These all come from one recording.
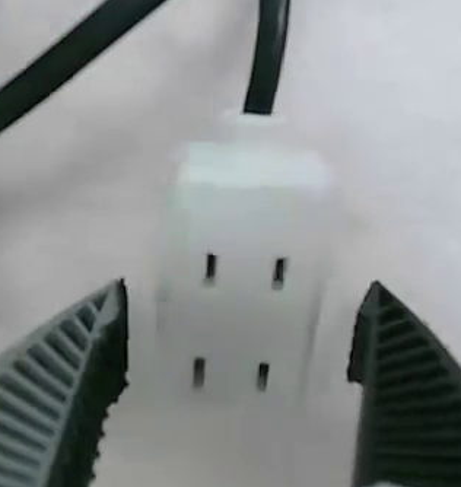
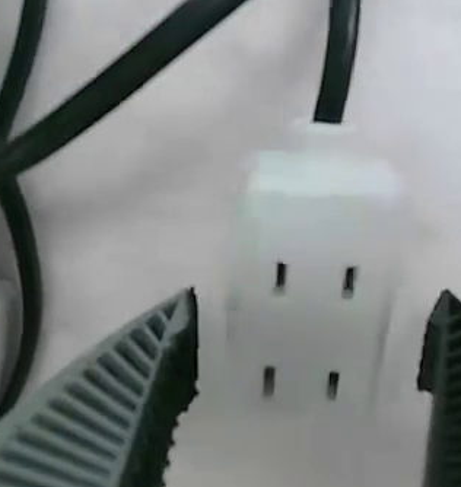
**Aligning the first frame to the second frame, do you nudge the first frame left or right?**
right

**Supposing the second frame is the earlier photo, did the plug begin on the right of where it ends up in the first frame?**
yes

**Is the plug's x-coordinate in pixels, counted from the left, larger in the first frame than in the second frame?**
no

